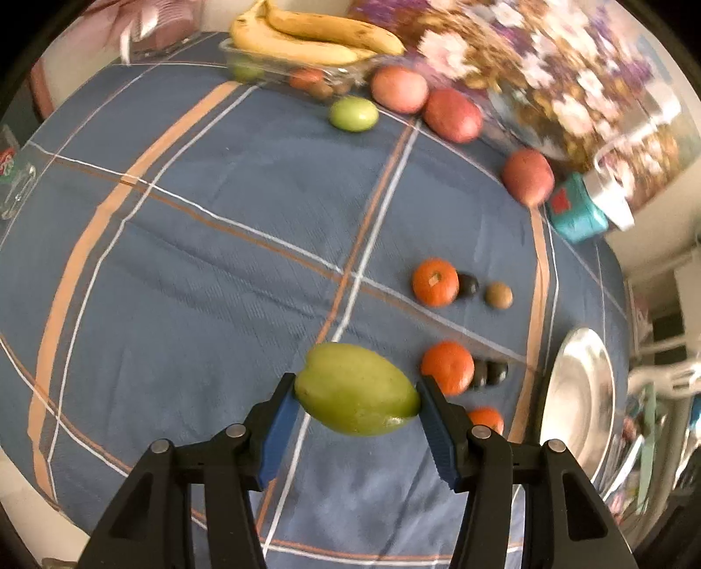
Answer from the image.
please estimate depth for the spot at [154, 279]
The depth is 14.0 cm.

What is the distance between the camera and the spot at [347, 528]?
Estimated at 13.2 cm.

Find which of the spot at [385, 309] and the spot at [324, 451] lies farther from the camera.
It would be the spot at [385, 309].

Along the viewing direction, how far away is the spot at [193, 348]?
Close to 13.9 cm.

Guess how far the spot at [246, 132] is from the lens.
I'd estimate 18.2 cm.

